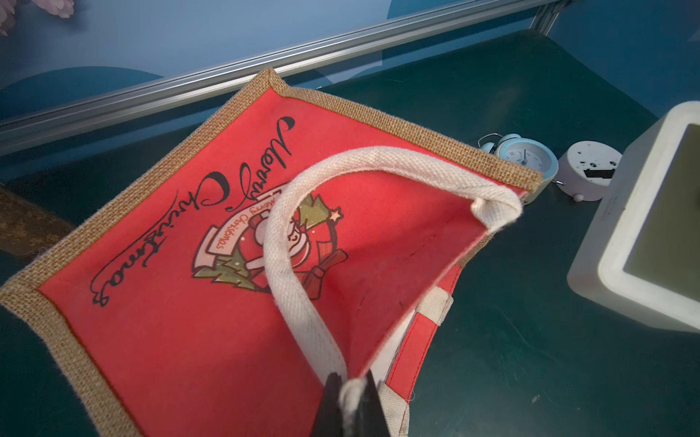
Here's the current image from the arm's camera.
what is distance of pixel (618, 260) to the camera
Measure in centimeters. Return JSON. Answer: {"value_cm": 15.7}
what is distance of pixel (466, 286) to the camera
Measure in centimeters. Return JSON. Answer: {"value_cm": 32.0}
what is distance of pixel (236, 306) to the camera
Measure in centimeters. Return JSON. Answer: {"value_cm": 14.7}
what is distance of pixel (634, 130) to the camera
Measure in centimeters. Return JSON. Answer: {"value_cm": 44.0}
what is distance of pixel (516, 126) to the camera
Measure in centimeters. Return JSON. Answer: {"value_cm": 44.6}
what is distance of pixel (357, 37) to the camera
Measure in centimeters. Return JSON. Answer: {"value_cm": 45.4}
